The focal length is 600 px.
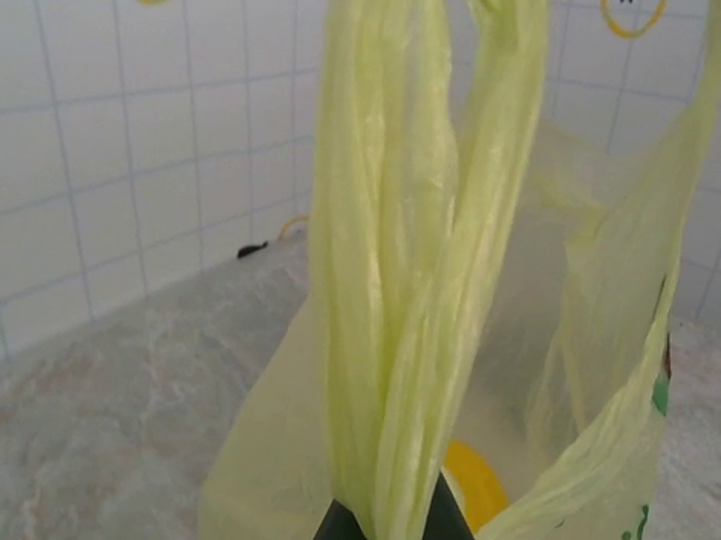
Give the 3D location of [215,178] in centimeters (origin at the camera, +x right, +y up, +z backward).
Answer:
(-15.7, 9.9, -65.4)

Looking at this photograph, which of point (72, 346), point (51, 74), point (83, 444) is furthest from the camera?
point (72, 346)

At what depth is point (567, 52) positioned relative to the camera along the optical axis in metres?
0.667

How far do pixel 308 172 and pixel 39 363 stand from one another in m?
0.387

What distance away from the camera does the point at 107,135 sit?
54.4 cm

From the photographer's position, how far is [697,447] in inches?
17.46

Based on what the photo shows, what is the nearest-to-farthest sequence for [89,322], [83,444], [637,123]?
[83,444], [89,322], [637,123]

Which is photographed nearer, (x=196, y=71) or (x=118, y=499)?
(x=118, y=499)

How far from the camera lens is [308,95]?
0.723m

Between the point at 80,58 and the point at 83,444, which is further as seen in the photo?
the point at 80,58

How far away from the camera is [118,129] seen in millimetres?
549

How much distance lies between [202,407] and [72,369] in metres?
0.123

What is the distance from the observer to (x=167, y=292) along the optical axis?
617mm

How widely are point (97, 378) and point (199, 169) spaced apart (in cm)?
24.5

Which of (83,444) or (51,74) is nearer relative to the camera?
(83,444)

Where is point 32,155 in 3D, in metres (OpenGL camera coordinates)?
(-0.269, 0.094, -0.499)

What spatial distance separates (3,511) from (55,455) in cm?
4.8

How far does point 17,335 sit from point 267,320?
0.218m

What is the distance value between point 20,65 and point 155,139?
0.444 feet

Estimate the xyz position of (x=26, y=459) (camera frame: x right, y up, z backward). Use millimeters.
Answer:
(-227, -129, -416)

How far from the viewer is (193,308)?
0.587 metres

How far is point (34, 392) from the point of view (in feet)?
1.558

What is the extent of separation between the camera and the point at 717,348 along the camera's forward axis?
56.0cm
